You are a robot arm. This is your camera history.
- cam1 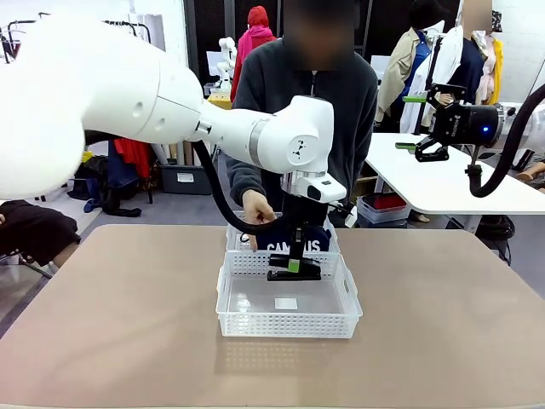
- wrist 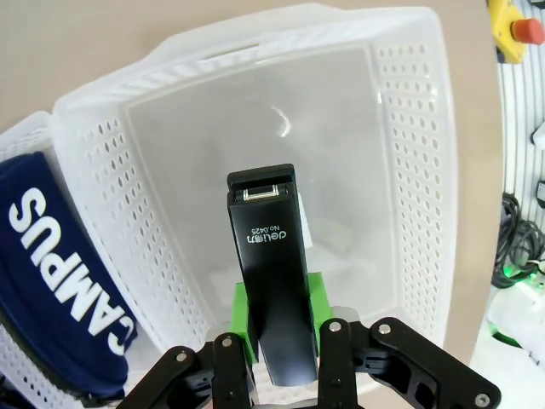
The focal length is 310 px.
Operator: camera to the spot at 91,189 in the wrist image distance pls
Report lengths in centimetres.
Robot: roughly 15.6 cm
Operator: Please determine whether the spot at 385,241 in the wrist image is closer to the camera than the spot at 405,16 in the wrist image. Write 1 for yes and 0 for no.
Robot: 0
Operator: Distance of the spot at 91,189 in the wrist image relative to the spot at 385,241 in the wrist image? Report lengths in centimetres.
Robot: roughly 24.5 cm
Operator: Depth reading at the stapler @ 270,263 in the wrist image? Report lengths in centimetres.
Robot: roughly 12.9 cm
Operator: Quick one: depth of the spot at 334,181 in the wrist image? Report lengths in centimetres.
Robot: roughly 24.8 cm
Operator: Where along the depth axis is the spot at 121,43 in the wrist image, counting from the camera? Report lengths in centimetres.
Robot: roughly 18.2 cm
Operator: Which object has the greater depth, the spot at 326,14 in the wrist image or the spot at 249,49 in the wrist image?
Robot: the spot at 249,49 in the wrist image
